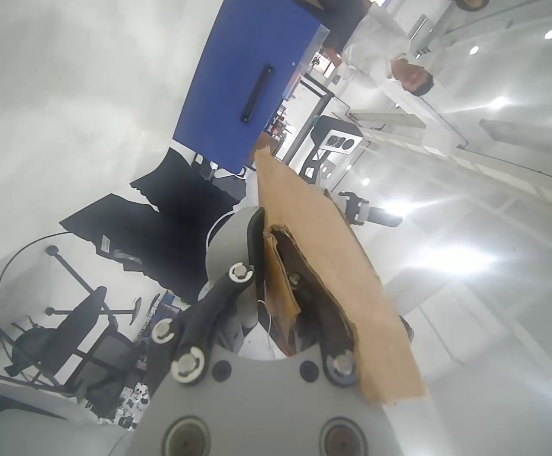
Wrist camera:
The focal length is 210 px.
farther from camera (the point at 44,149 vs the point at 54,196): point at 54,196
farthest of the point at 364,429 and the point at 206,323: point at 206,323
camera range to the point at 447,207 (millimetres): 4672
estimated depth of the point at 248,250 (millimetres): 104
